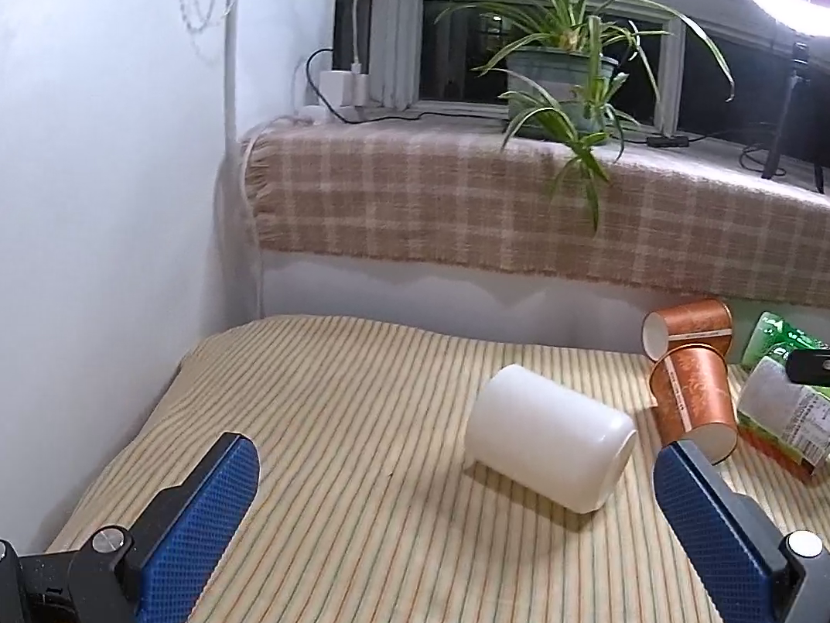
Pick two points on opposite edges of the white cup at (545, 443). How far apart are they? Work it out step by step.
Physical size: about 6.9 cm
Edges: (525, 488), (570, 389)
Size in the image = sqrt((570 - 525)^2 + (488 - 389)^2) = 109 px
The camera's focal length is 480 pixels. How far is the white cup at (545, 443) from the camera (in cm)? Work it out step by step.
Distance from the camera = focal length * physical size / size in the image = 480 * 6.9 / 109 = 30.4 cm
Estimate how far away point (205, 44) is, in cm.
40.5
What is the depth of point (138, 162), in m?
0.353
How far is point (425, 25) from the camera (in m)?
1.102
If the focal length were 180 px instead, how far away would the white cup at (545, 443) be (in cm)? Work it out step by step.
Distance from the camera = focal length * physical size / size in the image = 180 * 6.9 / 109 = 11.4 cm
